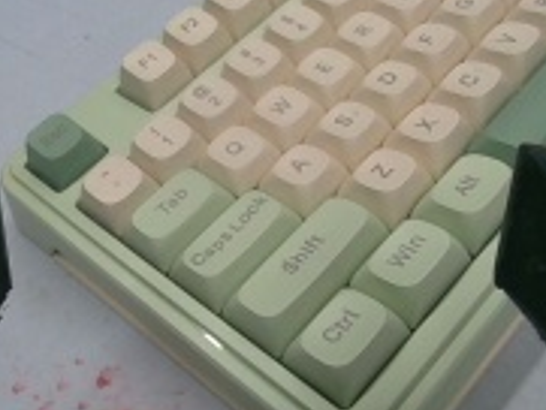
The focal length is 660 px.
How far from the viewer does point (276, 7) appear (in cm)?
21.9

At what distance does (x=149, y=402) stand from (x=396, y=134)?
94mm

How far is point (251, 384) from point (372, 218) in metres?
0.05

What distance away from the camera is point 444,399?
14.2cm

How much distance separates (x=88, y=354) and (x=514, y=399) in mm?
110

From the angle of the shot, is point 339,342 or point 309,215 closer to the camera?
point 339,342

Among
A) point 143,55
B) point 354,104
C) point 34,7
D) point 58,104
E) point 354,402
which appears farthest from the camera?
point 34,7

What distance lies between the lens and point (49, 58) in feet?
0.94

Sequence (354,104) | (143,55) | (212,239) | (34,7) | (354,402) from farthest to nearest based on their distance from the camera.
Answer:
(34,7) → (143,55) → (354,104) → (212,239) → (354,402)

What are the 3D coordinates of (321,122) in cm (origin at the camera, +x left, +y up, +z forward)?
(-1.2, 2.2, 17.8)

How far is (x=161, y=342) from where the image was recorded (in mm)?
169

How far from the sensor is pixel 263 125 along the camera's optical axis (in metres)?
0.18

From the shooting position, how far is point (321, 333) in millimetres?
139

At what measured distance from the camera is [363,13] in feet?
0.67

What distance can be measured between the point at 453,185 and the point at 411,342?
40 mm

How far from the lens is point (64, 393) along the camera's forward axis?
174mm

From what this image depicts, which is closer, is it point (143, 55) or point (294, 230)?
point (294, 230)

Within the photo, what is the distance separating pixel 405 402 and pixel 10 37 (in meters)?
0.26

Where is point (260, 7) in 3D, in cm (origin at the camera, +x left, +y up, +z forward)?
(0.4, 6.4, 21.5)

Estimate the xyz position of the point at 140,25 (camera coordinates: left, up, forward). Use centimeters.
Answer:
(5.9, 7.9, 28.9)

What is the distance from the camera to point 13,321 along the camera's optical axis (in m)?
0.19

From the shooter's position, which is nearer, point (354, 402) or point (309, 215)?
point (354, 402)

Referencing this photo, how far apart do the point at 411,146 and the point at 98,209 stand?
0.08 metres
